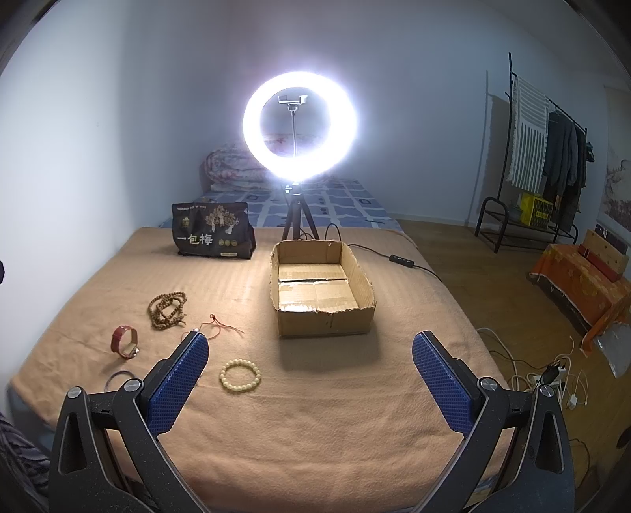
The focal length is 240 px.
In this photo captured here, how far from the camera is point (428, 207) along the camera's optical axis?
189.1 cm

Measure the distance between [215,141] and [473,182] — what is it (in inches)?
83.88

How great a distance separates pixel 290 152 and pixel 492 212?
192.5 centimetres

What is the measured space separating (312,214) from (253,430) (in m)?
0.85

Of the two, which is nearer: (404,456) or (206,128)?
(404,456)

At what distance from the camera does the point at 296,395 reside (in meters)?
0.30

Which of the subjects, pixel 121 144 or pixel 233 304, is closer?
pixel 233 304

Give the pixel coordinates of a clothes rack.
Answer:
[548, 158]

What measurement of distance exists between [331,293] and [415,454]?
1.152ft

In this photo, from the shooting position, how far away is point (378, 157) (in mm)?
1693

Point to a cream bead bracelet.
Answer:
[239, 375]

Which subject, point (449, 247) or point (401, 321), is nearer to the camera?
point (401, 321)

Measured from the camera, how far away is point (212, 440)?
0.23m

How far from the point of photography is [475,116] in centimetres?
143.8

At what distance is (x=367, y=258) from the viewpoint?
0.65 metres

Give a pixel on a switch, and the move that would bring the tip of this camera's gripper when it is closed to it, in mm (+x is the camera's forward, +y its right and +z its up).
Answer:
(402, 263), offset (489, 246, 36)

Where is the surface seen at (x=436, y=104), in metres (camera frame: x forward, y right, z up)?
(1.435, 1.000, 1.251)

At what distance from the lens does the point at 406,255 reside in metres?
0.68

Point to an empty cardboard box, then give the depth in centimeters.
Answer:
(322, 290), 50.7 centimeters

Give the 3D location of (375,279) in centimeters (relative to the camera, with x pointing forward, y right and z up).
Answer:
(55.7, 15.3, -4.0)

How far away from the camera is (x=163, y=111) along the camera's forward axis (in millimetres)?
747
